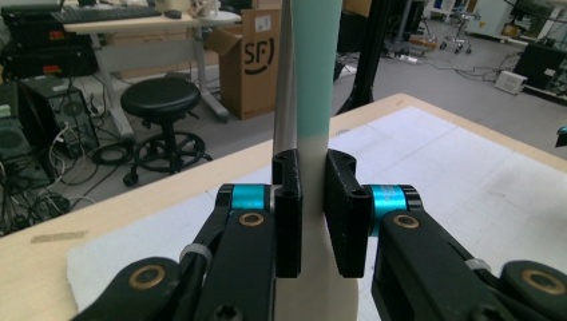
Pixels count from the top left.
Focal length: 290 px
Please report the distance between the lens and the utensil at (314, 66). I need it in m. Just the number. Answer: 0.088
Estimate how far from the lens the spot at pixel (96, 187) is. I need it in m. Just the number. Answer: 1.324
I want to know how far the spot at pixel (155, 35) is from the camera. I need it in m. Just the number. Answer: 1.738
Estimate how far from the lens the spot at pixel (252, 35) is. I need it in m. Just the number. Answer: 1.624
